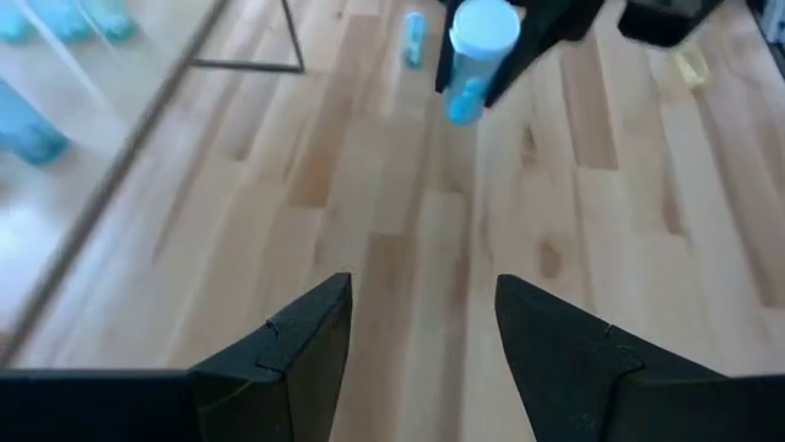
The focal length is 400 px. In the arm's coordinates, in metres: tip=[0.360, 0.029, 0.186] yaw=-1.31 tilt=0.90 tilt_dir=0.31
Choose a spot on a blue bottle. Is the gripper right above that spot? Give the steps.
Blue bottle: pixel (31, 136)
Spot straight below the gripper: (426, 399)
Offset right in the picture ≈ -0.199 m
Offset up in the picture ≈ 0.102 m
Picture right, in the arm's axes = (cos(yaw), sin(yaw)) = (cos(-1.31), sin(-1.31)) = (0.258, -0.966)
Picture up, in the arm's axes = (-sin(yaw), cos(yaw)) = (0.966, 0.258)
Move = offset right × picture right + offset up × picture up = -0.199 × (0.258, -0.966) + 0.102 × (0.966, 0.258) = (0.047, 0.219) m
New position = tip + move = (0.360, 0.029) + (0.047, 0.219) = (0.407, 0.248) m
Distance to move = √(0.047² + 0.219²) = 0.224 m
Lined up (within 0.02 m)? 0.224 ≥ 0.02, so no
